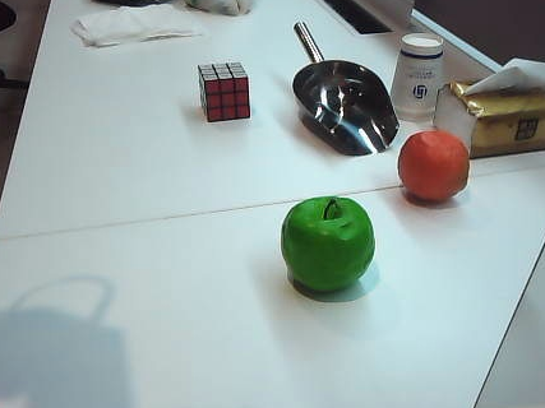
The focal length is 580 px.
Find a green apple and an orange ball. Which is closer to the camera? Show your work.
Green apple: pixel (328, 245), depth ≈ 45.7 cm
Orange ball: pixel (434, 158), depth ≈ 57.7 cm
Compare the depths: 45.7 < 57.7
Answer: green apple
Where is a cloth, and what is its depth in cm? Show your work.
Position in the image: (124, 24)
Opposite edges: (73, 31), (195, 16)
Span in pixels = √((195 − 73)² + (31 − 16)²) = 123 px
Actual span ≈ 22.9 cm
Depth = focal length × actual span ÷ span in pixels = 580 × 22.9 ÷ 123 = 108.0 cm
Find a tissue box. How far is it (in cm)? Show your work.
Position in the image: (493, 123)
Opposite edges: (501, 153), (508, 93)
Span in pixels = √((508 − 501)² + (153 − 93)²) = 60 px
Actual span ≈ 7.1 cm
Depth = focal length × actual span ÷ span in pixels = 580 × 7.1 ÷ 60 = 68.6 cm
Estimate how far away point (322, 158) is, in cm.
69.6
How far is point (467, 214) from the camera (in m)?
0.603
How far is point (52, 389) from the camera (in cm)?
41.6
